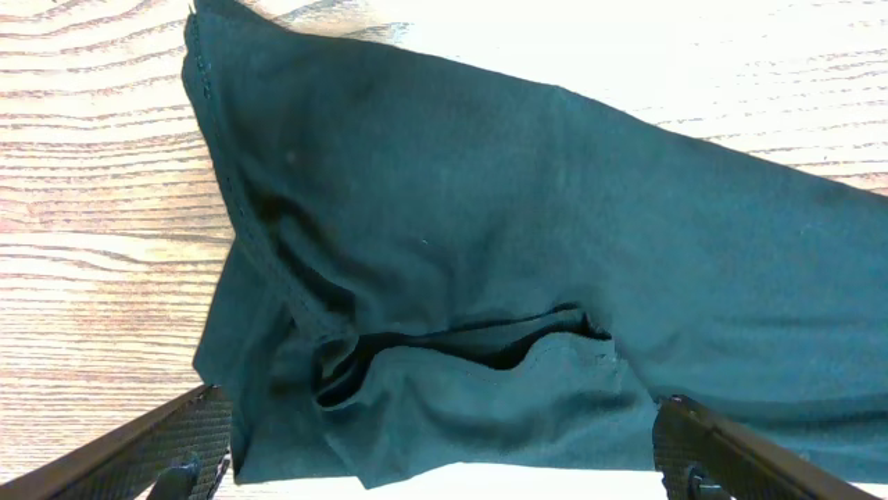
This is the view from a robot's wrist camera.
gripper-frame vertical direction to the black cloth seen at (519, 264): down
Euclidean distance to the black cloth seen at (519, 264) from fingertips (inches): 4.7
